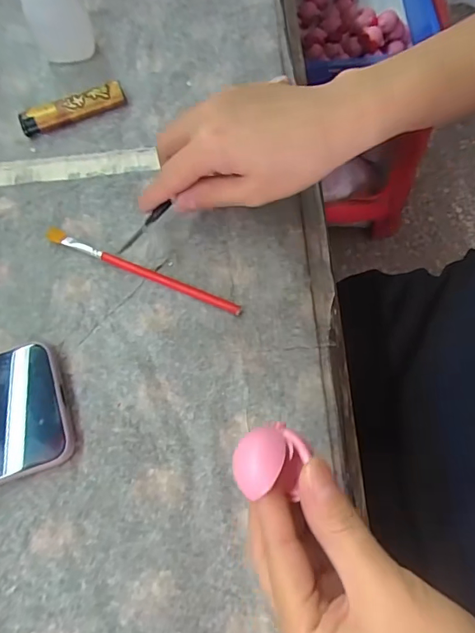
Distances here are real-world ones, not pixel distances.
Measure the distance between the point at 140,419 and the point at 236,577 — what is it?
101mm

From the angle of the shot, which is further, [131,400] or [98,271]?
[98,271]

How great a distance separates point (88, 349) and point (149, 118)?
0.608ft

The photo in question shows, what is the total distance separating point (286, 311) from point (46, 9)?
0.296 m

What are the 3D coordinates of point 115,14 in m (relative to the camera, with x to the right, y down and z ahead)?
(-0.106, -0.262, 0.388)

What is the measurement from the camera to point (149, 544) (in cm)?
24.6

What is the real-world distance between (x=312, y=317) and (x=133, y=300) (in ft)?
0.387

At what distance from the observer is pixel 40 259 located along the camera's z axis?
0.307 meters

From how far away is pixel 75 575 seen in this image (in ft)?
0.798

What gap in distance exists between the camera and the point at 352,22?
2.332ft

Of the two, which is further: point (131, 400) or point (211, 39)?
point (211, 39)

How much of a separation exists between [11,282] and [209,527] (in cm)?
20.3

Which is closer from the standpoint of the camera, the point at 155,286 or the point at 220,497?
the point at 220,497

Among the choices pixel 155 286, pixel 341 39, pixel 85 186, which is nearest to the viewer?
pixel 155 286

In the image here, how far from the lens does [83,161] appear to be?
33.6 cm

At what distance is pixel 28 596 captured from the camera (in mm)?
241

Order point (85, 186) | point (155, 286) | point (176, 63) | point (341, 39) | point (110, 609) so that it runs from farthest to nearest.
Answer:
point (341, 39) → point (176, 63) → point (85, 186) → point (155, 286) → point (110, 609)

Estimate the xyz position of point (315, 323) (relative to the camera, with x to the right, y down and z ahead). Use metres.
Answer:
(0.050, 0.004, 0.287)

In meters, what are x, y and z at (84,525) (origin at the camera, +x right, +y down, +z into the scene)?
(-0.086, 0.117, 0.252)

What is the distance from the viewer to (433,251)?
1.127 meters

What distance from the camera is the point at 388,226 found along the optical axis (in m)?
1.136

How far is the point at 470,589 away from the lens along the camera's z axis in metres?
0.283

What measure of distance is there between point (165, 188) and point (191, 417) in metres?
0.139
